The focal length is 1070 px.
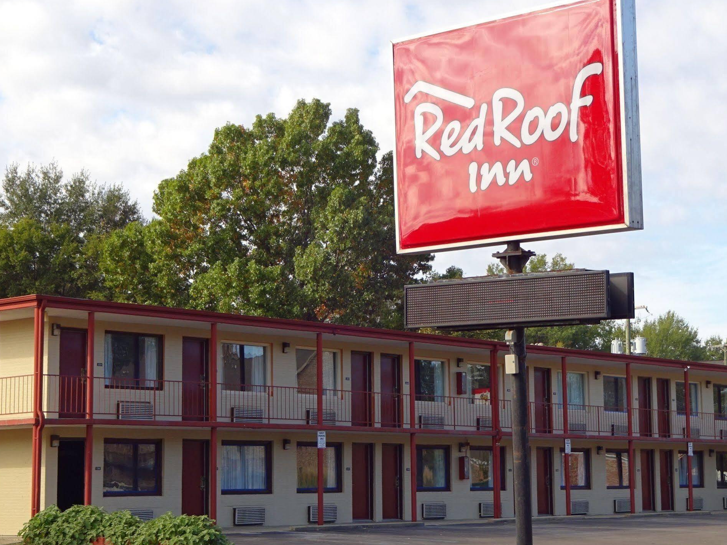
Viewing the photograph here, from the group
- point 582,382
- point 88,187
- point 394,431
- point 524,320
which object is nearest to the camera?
point 524,320

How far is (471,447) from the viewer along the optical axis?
108ft

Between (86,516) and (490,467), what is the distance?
16.4 meters

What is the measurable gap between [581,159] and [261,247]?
32247 mm

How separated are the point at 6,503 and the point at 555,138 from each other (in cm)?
1683

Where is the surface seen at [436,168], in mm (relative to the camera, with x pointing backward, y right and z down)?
(-12709, 869, -1246)

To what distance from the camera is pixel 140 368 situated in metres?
25.2

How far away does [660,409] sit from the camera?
1568 inches

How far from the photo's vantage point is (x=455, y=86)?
12568 millimetres

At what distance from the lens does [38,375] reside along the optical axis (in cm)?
2212

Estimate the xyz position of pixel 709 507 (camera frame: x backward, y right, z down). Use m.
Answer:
(-41.48, 13.49, 9.16)

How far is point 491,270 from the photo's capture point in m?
76.5

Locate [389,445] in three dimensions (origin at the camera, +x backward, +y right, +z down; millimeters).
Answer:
(-30765, 752, 4984)

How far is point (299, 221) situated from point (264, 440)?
17.6m

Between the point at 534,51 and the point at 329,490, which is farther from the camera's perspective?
the point at 329,490

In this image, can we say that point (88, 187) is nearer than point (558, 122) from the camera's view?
No

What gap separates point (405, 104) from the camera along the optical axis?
1301cm

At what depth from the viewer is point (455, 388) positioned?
108 ft

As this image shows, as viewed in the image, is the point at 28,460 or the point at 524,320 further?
the point at 28,460

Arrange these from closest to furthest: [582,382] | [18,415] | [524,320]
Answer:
[524,320], [18,415], [582,382]

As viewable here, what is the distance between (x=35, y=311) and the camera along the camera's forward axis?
73.6 feet

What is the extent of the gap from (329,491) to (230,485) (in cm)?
329

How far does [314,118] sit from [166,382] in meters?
21.1
